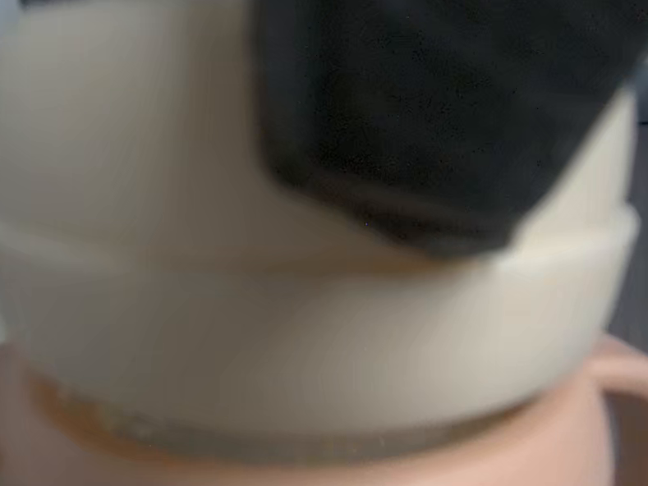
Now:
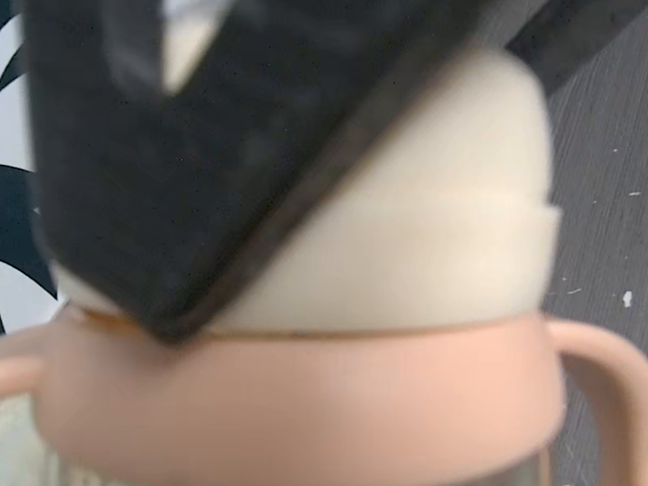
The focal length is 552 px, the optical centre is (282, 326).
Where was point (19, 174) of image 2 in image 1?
out of view
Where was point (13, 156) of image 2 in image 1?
out of view
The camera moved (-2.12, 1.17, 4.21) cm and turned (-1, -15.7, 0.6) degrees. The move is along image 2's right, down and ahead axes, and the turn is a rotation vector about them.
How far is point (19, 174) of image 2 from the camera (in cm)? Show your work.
Match in image 1: out of view, so can't triangulate
Depth ≈ 55.6 cm
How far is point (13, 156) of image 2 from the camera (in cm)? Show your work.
Match in image 1: out of view, so can't triangulate
Depth ≈ 54.7 cm
